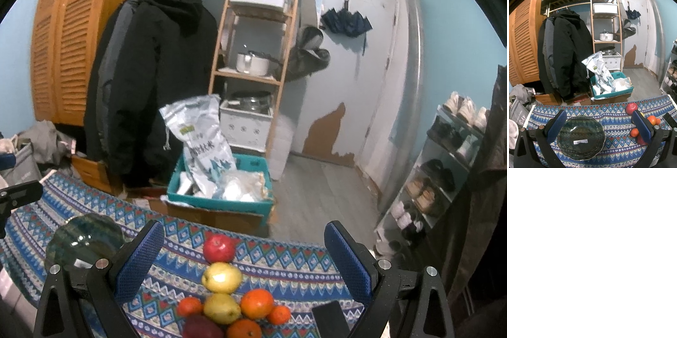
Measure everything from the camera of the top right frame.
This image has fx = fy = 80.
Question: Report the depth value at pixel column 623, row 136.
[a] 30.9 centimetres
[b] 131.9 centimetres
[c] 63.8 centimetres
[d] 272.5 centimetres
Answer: [a] 30.9 centimetres

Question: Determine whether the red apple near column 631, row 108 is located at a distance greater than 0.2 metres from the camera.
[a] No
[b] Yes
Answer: [b] Yes

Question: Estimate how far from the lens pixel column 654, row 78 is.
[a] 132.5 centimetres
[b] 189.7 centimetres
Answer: [a] 132.5 centimetres

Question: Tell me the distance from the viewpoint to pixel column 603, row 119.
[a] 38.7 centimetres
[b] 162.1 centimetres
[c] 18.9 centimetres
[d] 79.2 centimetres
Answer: [a] 38.7 centimetres

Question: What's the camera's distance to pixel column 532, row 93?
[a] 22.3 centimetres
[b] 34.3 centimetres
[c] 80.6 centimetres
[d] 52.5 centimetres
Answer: [c] 80.6 centimetres

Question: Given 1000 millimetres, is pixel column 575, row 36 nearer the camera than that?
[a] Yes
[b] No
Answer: [a] Yes

